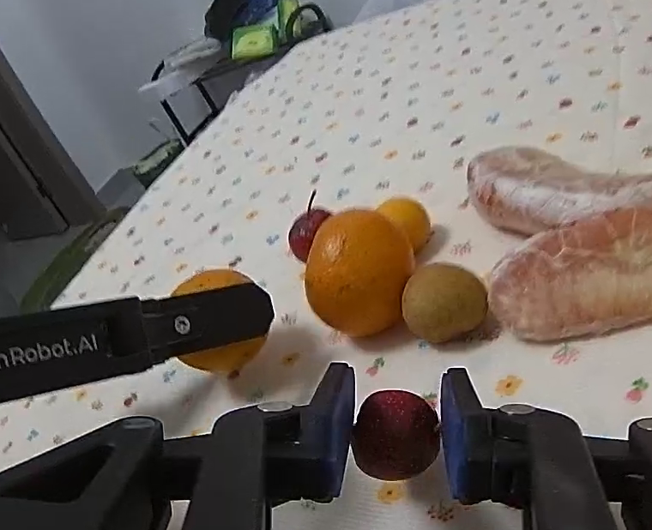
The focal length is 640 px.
Query: How far back is the spot at [72, 289] relative to the small dark red fruit at [395, 435], as seen by the camera? Answer in inches.
Result: 10.5 in
Query: depth from camera for the brownish round fruit at [443, 302]
Answer in inches.
Result: 7.8 in
Query: Compute the depth of the spot at [68, 437] in camera coordinates. Answer in inches.
Result: 10.6 in
Query: What is the distance between the spot at [72, 289] and the small dark red fruit at [395, 435], measured point to point? Answer in inches.
Result: 12.6 in
Query: Which is at a greater distance from the camera, the spot at [628, 219] or the spot at [184, 429]?
Result: the spot at [184, 429]
Query: Give me the depth of the spot at [55, 259]. Answer in inches.
Result: 105.5 in
